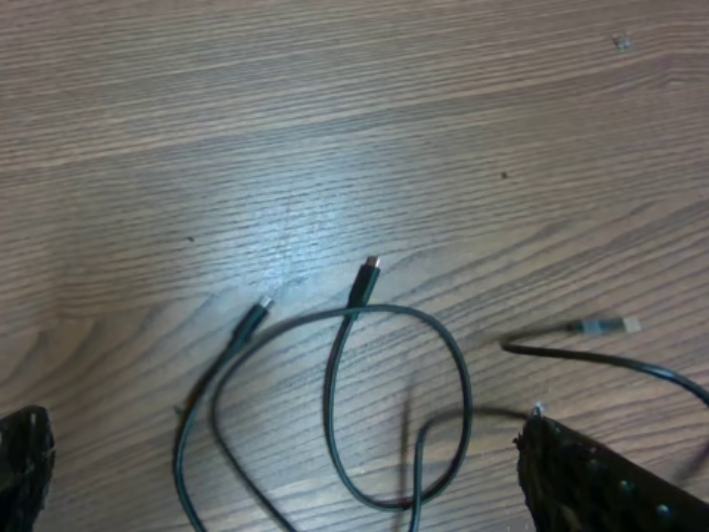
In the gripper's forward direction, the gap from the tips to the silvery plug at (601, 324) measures 202 millimetres.
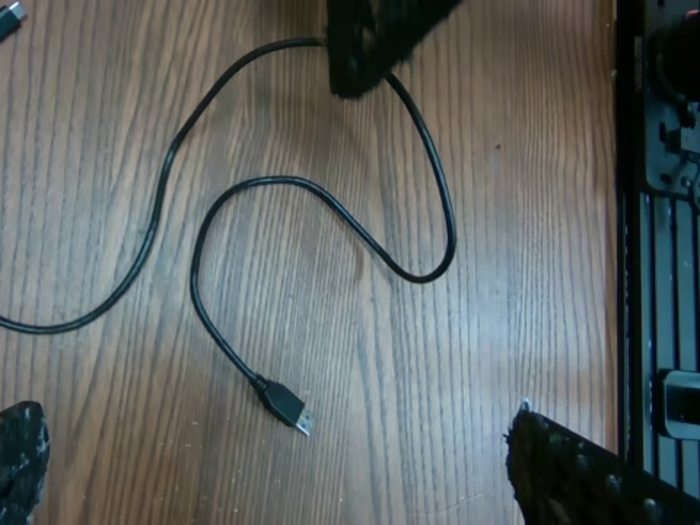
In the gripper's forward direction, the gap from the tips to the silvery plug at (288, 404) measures 143 millimetres.
